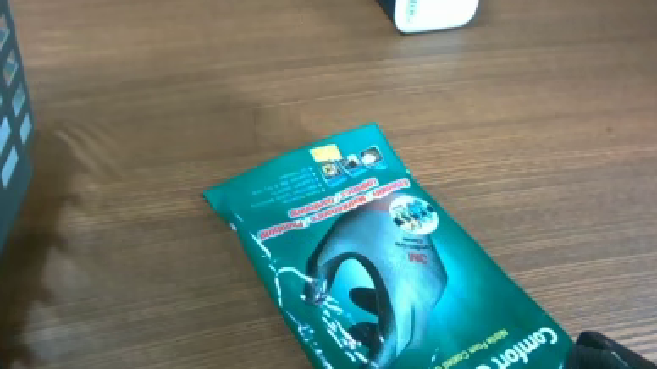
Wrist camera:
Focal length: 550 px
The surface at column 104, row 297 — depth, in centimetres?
31.1 centimetres

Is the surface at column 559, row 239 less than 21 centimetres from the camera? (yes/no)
No

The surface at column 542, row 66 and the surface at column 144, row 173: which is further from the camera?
The surface at column 542, row 66

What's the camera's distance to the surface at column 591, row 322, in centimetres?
33.7 centimetres

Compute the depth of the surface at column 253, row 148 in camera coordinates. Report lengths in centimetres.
40.7 centimetres

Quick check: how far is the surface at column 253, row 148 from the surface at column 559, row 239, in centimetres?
22.1 centimetres

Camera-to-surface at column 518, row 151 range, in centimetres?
43.3 centimetres

